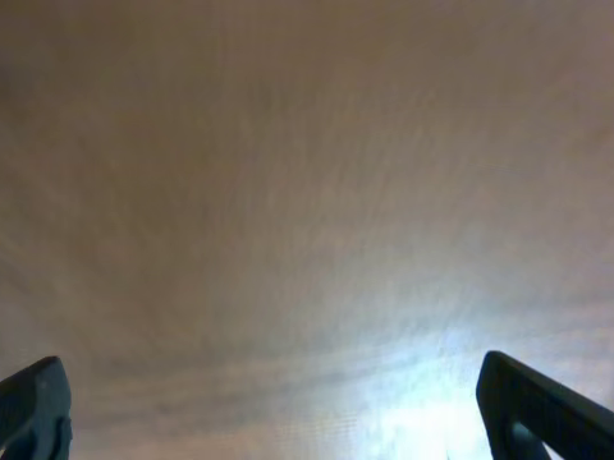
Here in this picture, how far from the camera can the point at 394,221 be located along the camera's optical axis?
0.732 ft

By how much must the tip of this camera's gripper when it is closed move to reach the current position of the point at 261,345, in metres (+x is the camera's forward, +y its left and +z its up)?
(0.113, 0.015, -0.024)

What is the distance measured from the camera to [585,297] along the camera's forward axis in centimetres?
27.0

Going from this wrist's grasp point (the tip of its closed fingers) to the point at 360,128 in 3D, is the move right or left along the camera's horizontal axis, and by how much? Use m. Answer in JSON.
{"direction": "right", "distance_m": 0.034}

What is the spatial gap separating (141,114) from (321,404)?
17.1 cm

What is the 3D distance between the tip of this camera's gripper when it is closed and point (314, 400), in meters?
0.138

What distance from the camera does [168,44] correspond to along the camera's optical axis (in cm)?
17.9

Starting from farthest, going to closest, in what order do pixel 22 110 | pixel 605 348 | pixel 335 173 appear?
pixel 605 348 > pixel 335 173 > pixel 22 110

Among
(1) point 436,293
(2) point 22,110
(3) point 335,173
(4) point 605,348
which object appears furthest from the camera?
(4) point 605,348

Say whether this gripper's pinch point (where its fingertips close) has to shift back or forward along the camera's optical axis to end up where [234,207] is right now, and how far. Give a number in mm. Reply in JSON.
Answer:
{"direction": "forward", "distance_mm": 101}

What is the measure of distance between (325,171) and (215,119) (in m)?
0.059

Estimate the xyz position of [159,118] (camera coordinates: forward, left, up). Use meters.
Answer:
(0.181, 0.066, 0.050)

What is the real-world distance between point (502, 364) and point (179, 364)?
0.152 metres

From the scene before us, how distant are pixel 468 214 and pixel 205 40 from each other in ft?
0.539

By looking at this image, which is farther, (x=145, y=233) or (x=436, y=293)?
(x=436, y=293)

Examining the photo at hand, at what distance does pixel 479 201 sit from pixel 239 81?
14.5cm

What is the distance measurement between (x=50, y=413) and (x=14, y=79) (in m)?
0.144

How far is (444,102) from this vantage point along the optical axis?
224 millimetres

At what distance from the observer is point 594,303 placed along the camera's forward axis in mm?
273

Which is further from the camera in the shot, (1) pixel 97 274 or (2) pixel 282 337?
(2) pixel 282 337

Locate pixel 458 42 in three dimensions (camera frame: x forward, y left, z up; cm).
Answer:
(22.3, -7.9, 9.8)

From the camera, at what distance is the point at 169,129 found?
0.601 feet

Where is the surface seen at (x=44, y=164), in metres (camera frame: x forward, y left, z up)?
(0.169, 0.112, 0.028)

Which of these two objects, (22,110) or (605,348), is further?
(605,348)

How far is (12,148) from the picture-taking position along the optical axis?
0.164 meters

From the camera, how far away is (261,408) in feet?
0.695

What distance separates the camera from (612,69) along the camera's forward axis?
256 millimetres
